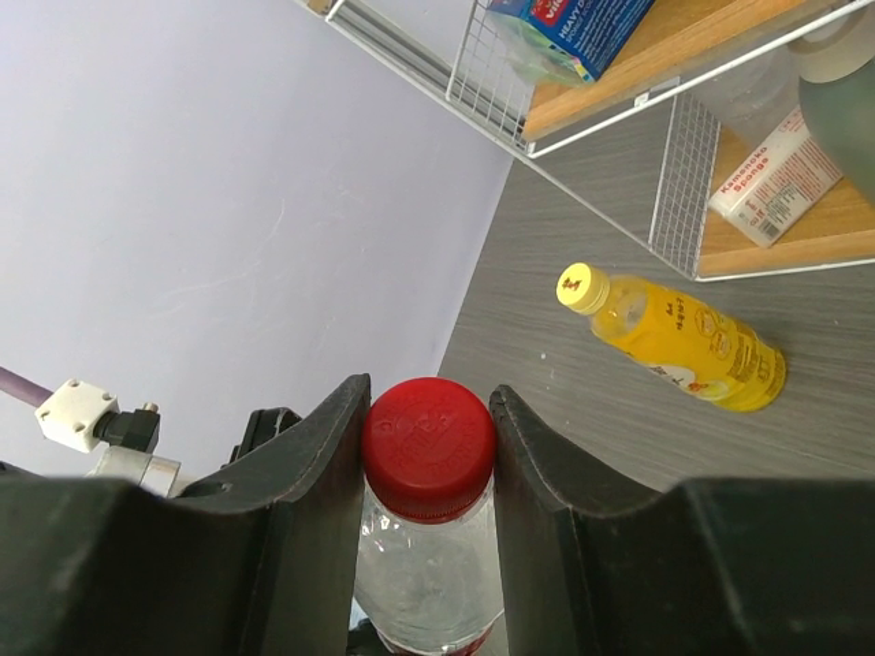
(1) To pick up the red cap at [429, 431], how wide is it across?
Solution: 29 mm.
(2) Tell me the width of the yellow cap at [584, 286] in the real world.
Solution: 32 mm.
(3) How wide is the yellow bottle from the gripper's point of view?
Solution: 57 mm.
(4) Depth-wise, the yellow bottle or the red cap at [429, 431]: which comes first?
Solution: The red cap.
